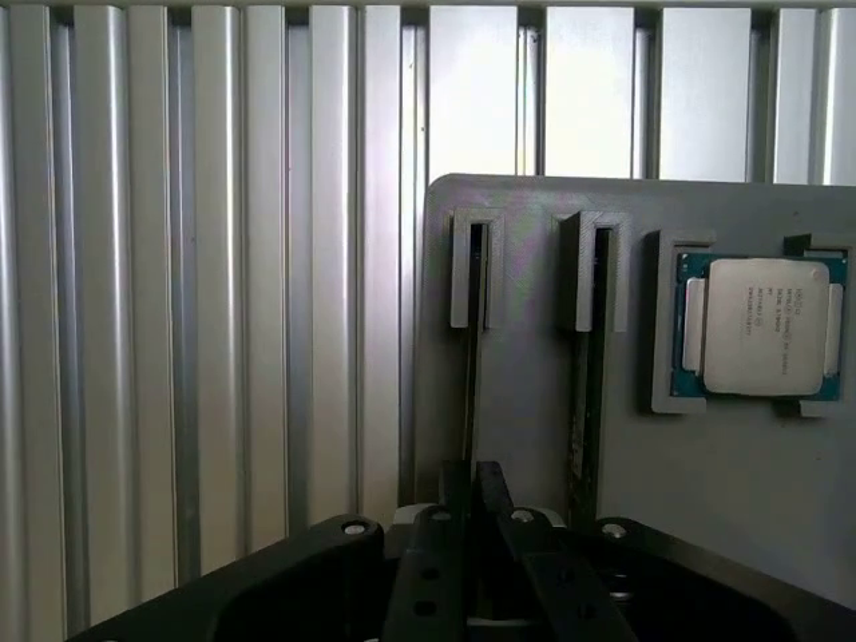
* **width of the processor chip near column 768, row 304 (mm):** 37
